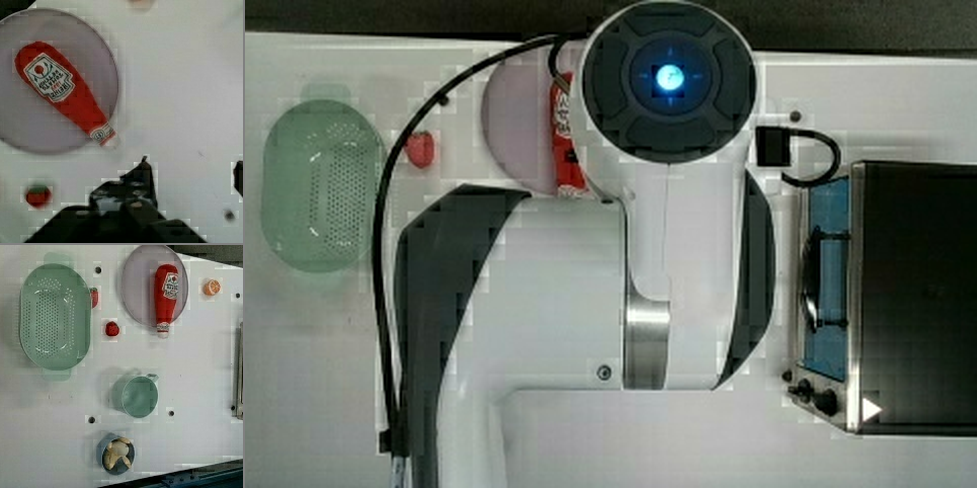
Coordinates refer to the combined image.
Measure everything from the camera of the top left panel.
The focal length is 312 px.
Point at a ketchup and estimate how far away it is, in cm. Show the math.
Position in the image: (67, 99)
Opposite edges: (23, 47), (112, 136)
Size in the image = sqrt((112 - 23)^2 + (136 - 47)^2) = 126 px
True size: about 19.8 cm
Distance = focal length * true size / size in the image = 312 * 19.8 / 126 = 49.0 cm
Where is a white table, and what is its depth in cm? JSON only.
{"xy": [219, 91], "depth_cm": 53.3}
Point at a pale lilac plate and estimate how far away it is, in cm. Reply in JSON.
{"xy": [6, 117], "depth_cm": 52.8}
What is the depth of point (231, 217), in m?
0.53
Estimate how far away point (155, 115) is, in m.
0.53
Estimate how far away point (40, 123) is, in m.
0.53
